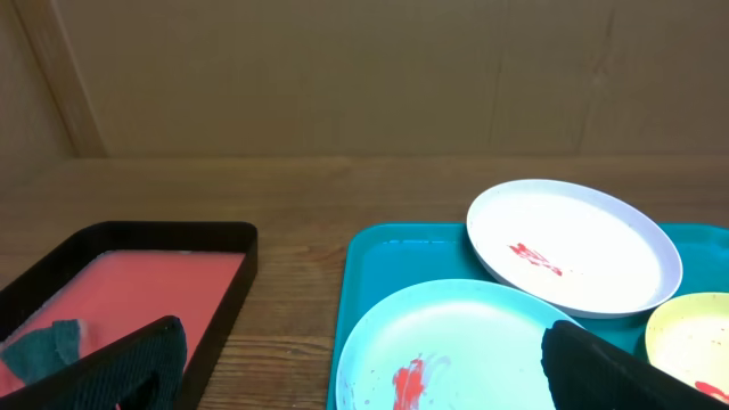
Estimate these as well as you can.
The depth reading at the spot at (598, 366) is 7.4 centimetres.
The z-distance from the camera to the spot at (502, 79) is 55.4 centimetres.
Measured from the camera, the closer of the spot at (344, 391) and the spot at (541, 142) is the spot at (344, 391).
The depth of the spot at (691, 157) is 57.5 centimetres.
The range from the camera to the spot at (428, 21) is 52.0 centimetres.
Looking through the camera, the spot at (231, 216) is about 46.4 centimetres away.
